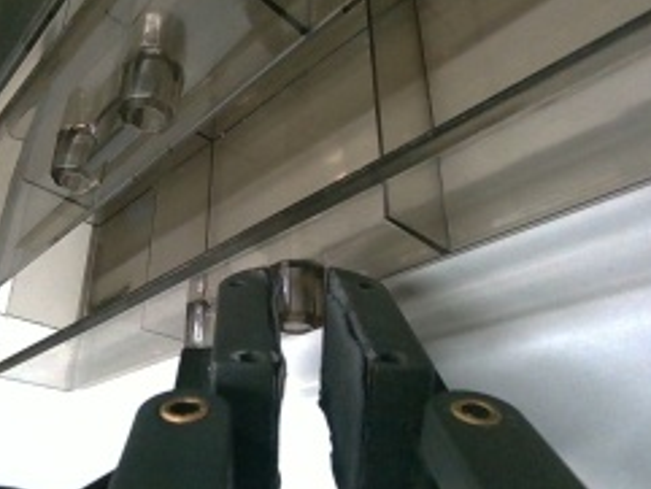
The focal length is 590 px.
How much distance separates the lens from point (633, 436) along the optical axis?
82 mm

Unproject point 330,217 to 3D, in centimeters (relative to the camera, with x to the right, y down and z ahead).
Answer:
(0.0, -0.4, 8.2)

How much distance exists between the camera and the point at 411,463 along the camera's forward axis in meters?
0.071

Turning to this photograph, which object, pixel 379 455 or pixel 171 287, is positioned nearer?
pixel 379 455

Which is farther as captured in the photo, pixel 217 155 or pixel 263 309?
pixel 217 155

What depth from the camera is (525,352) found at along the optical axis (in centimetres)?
9.5

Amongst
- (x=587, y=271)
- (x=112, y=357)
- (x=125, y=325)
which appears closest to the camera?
(x=587, y=271)

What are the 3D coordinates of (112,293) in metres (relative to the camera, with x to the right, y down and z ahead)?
(-0.073, 0.017, 0.193)

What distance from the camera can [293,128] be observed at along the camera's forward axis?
0.145 meters

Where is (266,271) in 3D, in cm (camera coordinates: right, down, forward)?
(-1.0, 0.4, 9.4)

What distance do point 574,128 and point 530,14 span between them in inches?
1.14

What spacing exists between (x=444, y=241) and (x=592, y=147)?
2.4 centimetres

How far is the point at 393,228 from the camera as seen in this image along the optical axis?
3.41 inches

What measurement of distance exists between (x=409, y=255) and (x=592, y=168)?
2.7 cm

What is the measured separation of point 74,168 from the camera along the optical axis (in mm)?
108

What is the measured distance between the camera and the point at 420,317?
0.098 m

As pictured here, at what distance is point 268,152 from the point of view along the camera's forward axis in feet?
0.496

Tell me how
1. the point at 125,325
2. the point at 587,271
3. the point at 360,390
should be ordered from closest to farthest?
the point at 360,390 → the point at 587,271 → the point at 125,325

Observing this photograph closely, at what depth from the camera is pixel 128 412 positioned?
0.555 feet

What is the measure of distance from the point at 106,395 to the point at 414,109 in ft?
0.444

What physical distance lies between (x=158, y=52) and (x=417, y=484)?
77 millimetres

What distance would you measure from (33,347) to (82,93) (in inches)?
3.06

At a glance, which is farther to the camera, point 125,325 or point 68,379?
point 68,379
